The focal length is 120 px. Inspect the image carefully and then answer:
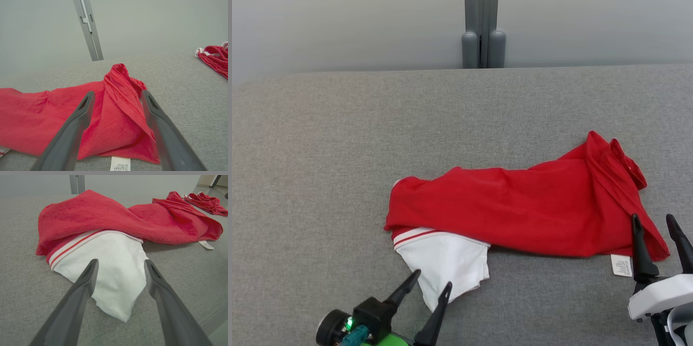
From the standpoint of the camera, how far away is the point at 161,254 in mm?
215

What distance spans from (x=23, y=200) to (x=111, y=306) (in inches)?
13.85

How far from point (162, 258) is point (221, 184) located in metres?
5.226

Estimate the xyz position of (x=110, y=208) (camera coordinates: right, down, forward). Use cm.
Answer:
(-0.5, -7.8, 17.0)

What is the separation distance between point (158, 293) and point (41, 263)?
0.163 metres

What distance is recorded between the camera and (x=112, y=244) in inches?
5.82

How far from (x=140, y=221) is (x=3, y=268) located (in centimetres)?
21.3

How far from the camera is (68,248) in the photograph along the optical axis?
0.501 ft

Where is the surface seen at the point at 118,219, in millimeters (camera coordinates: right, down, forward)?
(6, -57, 161)

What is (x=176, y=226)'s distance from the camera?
0.846 ft

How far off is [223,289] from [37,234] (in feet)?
1.137

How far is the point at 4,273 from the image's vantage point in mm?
150

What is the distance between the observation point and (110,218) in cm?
16.0

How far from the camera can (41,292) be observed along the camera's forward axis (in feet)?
0.471

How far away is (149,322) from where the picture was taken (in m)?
0.147

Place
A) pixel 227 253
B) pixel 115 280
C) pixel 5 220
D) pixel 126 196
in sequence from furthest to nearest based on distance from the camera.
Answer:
1. pixel 126 196
2. pixel 227 253
3. pixel 5 220
4. pixel 115 280

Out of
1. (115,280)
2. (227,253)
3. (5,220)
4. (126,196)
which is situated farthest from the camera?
(126,196)

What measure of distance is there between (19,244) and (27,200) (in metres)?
0.192

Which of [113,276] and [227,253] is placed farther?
[227,253]

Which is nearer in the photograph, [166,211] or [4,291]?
[4,291]

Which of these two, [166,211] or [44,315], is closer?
[44,315]

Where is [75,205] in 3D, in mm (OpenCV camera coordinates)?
(-53, -75, 156)

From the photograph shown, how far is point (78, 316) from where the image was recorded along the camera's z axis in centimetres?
6.8
